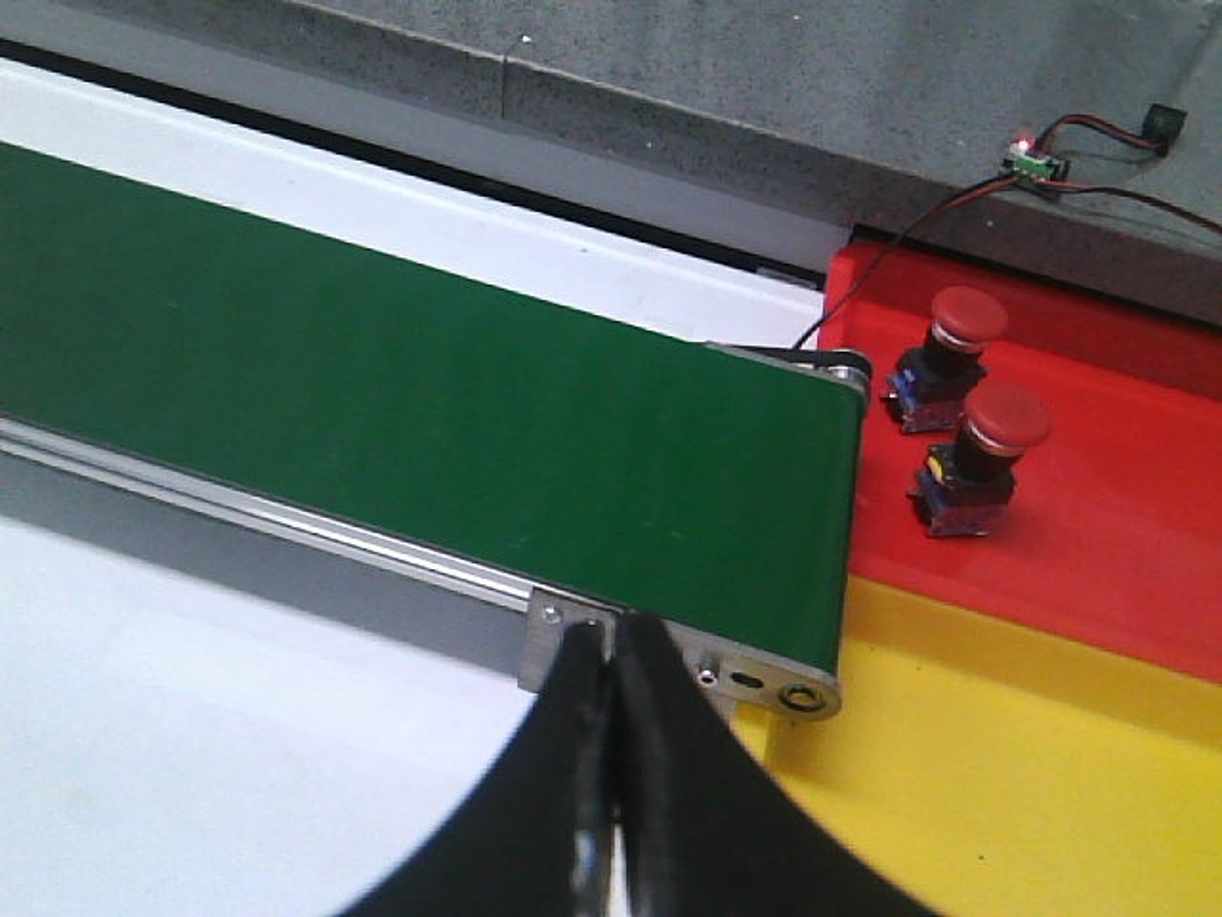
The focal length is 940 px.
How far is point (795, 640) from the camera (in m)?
0.33
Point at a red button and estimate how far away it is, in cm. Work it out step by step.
Position in the image: (1007, 415)
Endpoints: (967, 415), (1049, 415)
Apparent size = 1049 - 967 = 82 px
Physical size ≈ 3.5 cm
Depth = focal length · physical size / apparent size = 940 · 3.5 / 82 = 40.1 cm
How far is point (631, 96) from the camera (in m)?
0.53
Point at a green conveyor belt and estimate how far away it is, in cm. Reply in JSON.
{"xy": [554, 444], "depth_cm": 37.8}
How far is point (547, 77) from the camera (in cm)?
53.2
